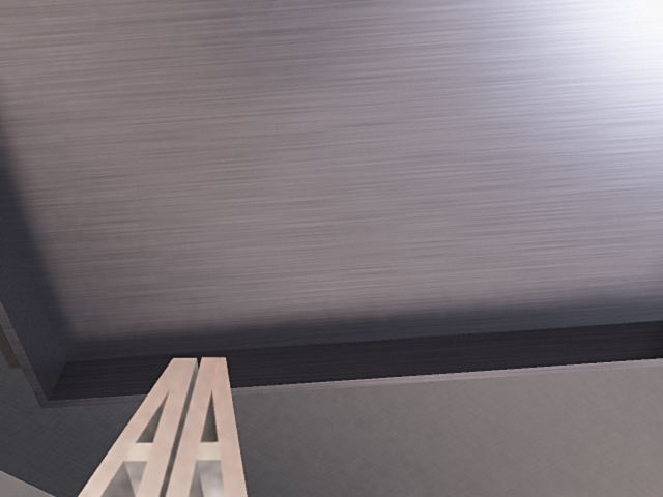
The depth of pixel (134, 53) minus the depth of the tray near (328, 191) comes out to -33 millimeters.
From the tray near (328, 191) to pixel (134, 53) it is 90 millimeters.
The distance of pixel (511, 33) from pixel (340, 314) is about 142 millimeters.
